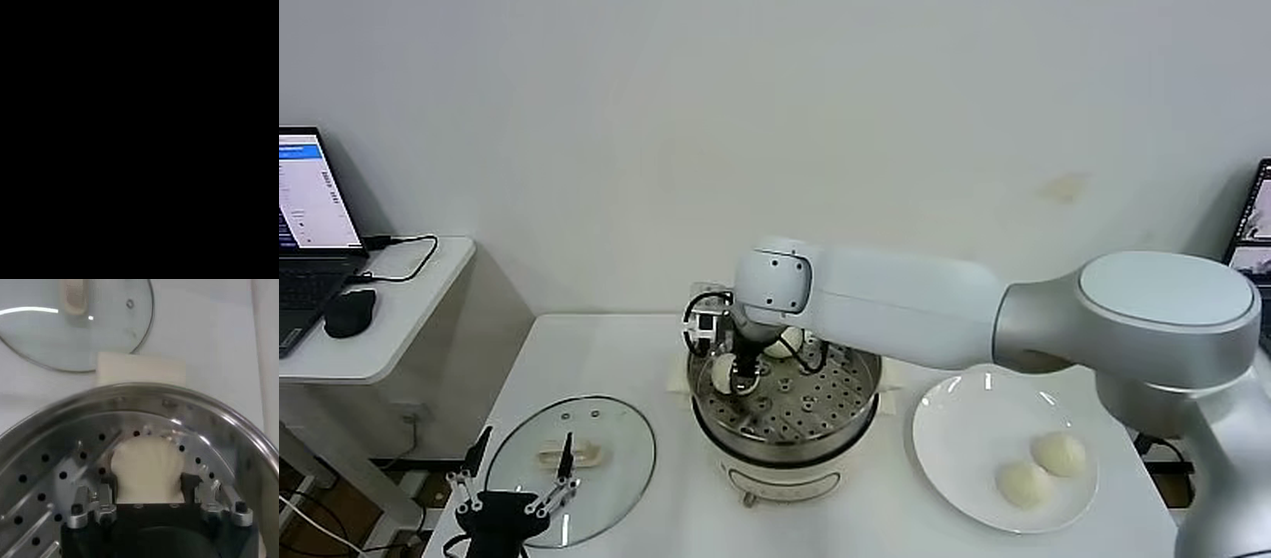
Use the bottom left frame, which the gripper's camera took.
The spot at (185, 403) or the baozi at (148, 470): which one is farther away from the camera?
the baozi at (148, 470)

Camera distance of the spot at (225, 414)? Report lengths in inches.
roughly 8.2 inches

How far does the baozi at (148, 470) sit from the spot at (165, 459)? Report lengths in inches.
roughly 0.8 inches

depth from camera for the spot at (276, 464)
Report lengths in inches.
roughly 8.9 inches

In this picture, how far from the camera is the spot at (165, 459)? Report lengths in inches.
roughly 9.5 inches

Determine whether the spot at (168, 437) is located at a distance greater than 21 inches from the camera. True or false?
false

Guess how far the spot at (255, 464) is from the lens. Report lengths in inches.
roughly 9.5 inches

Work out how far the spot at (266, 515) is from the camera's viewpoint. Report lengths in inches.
roughly 9.9 inches

